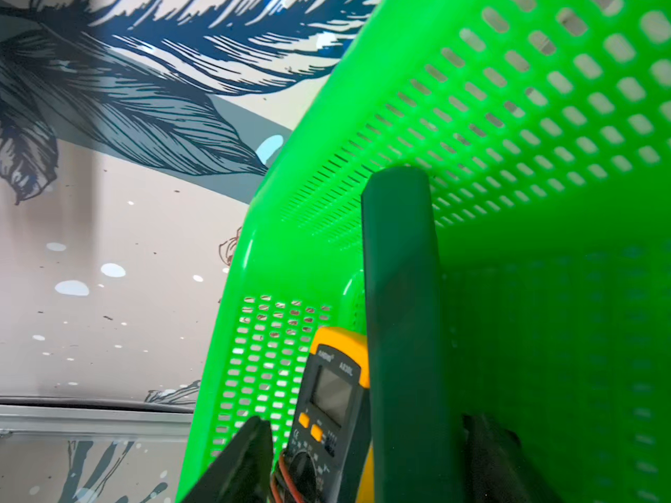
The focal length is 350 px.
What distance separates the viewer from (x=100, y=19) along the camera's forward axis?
213 mm

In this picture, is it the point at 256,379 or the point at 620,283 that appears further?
the point at 256,379

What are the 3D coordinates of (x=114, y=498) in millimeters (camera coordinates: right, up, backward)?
(-354, -373, -633)

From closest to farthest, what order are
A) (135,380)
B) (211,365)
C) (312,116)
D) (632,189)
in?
(632,189)
(312,116)
(211,365)
(135,380)

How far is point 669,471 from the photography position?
9.1cm

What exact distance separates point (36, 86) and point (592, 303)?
33.3 centimetres

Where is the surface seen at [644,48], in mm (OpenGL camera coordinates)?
(68, 42, -70)

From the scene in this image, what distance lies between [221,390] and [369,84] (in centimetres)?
21.0

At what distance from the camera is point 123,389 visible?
24.86 inches

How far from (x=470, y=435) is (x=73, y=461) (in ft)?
2.507

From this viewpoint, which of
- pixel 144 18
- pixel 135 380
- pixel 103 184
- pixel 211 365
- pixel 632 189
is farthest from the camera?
pixel 135 380

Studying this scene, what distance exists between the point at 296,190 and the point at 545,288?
136 mm

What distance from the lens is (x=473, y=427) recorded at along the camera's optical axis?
0.085 metres

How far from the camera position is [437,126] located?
0.115 metres

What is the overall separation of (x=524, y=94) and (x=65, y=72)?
275 millimetres

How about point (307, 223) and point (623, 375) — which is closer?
point (623, 375)

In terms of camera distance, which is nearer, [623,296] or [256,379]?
[623,296]

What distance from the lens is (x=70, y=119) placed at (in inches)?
10.32

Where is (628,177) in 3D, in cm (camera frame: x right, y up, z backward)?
(8.4, 2.0, -9.3)

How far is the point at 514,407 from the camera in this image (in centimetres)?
13.7

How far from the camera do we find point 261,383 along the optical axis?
258 millimetres

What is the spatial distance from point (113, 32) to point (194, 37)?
46mm

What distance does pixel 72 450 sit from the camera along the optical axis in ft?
2.098
